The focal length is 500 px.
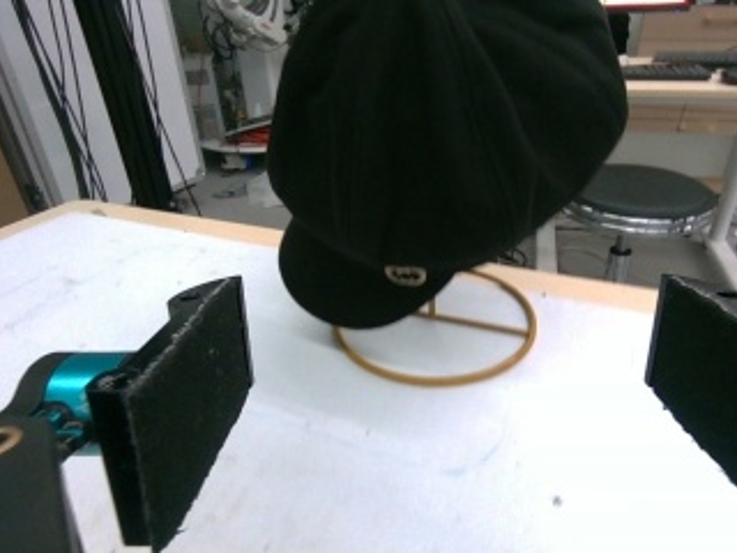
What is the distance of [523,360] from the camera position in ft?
1.14

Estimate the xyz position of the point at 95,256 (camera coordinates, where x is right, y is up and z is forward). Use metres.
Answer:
(-0.286, 0.021, 0.540)

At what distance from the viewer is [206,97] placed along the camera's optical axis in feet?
9.30

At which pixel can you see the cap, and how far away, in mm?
(450, 139), 228 mm

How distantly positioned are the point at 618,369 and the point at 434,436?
0.14 meters

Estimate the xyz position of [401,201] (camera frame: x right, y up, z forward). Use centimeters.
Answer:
(1.7, 3.7, 24.6)

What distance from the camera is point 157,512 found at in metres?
0.07

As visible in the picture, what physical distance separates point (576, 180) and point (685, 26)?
230.7 centimetres

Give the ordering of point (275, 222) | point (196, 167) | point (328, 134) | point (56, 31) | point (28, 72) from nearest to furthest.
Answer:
point (328, 134), point (56, 31), point (28, 72), point (275, 222), point (196, 167)

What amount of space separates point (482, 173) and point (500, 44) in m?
0.07

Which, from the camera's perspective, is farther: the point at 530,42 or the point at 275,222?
the point at 275,222

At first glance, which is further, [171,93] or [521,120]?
[171,93]

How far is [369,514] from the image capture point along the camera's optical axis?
25.4cm

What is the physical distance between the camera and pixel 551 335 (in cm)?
36.9

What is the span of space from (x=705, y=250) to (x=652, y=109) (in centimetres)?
56.1

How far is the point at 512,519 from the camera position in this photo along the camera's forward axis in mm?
244

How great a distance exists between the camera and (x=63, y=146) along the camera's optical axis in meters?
1.81

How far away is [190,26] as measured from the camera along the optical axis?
9.272 feet
